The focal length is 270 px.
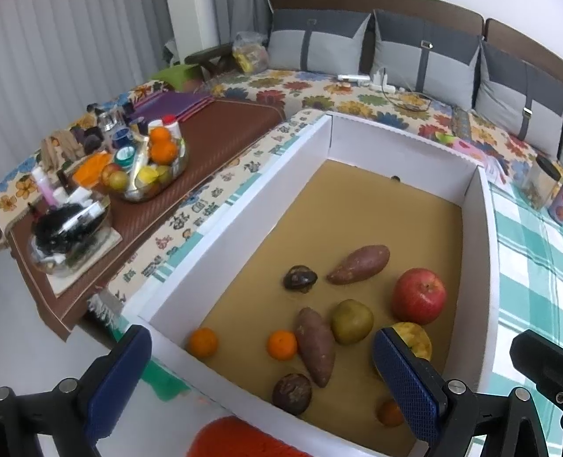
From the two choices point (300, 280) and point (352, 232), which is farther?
point (352, 232)

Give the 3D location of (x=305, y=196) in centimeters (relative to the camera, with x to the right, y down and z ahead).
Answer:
(4.0, -5.5, 45.8)

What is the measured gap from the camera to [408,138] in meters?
0.42

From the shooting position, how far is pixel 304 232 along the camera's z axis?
1.319 ft

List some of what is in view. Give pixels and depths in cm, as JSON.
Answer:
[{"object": "red apple", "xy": [419, 295], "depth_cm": 26.5}, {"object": "dark wrinkled fruit", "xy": [300, 279], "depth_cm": 31.7}, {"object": "fruit bowl", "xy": [150, 167], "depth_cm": 56.0}, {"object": "white box", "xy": [246, 224], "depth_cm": 32.5}]

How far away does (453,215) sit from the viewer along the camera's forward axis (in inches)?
16.77

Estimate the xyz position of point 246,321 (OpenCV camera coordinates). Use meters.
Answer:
(-0.040, 0.110, 0.307)

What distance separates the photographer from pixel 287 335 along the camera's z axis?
27.1cm

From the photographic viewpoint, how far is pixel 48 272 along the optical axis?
420 millimetres

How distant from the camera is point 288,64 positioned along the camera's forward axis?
1311mm

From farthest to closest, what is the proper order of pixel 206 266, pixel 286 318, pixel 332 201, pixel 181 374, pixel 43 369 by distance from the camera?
pixel 43 369 → pixel 332 201 → pixel 286 318 → pixel 206 266 → pixel 181 374

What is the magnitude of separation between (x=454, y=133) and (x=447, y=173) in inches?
23.78

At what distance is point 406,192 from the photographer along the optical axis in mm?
466

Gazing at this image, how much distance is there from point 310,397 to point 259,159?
453 mm

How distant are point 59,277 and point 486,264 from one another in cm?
74.2

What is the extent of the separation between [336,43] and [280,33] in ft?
1.10

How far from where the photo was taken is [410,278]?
28.2cm

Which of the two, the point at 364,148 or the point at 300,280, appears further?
the point at 364,148
